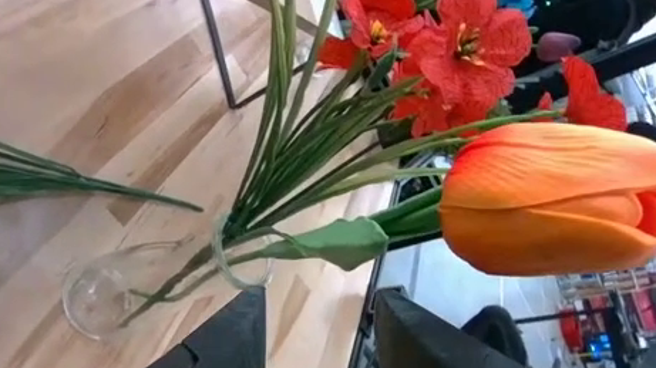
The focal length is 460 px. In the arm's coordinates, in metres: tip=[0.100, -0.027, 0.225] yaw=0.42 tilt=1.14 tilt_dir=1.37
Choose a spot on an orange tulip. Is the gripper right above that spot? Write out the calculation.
Orange tulip: at (565, 199)
Going straight down, the gripper lands at: (325, 311)
Gap right in the image ≈ -0.005 m, ignoring height (the point only appears right of the landing spot because of the viewpoint)
Gap up in the image ≈ 0.008 m
Image right, in the arm's axes = (cos(yaw), sin(yaw)) = (cos(0.42), sin(0.42)) = (0.913, 0.408)
Image up, in the arm's axes = (-sin(yaw), cos(yaw)) = (-0.408, 0.913)
Move = gap right × image right + gap up × image up = -0.005 × (0.913, 0.408) + 0.008 × (-0.408, 0.913) = (-0.008, 0.005) m
Target = tip + move = (0.100, -0.027) + (-0.008, 0.005) = (0.092, -0.022) m
Distance to move = √((-0.008)² + 0.005²) = 0.009 m
Lined up (within 0.02 m)? 0.009 < 0.02, so yes
